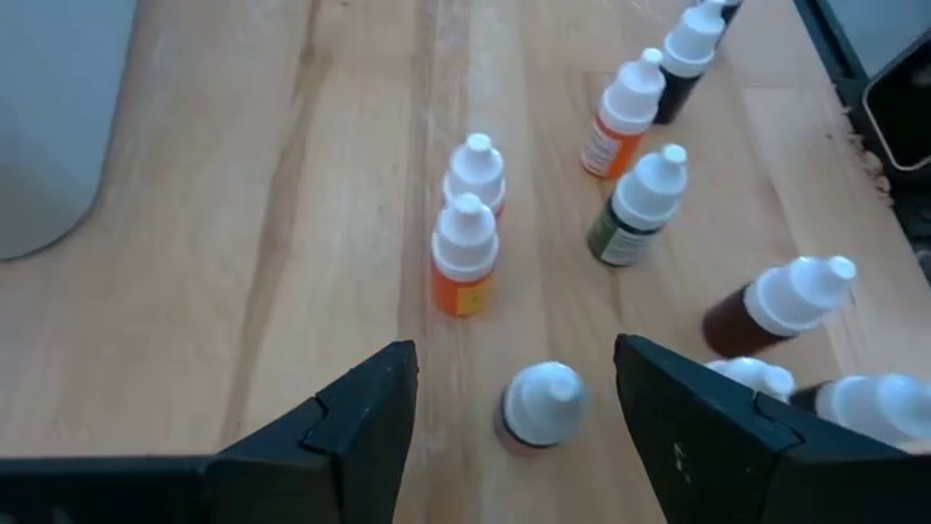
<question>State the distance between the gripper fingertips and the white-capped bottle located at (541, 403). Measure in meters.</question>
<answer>0.015 m.</answer>
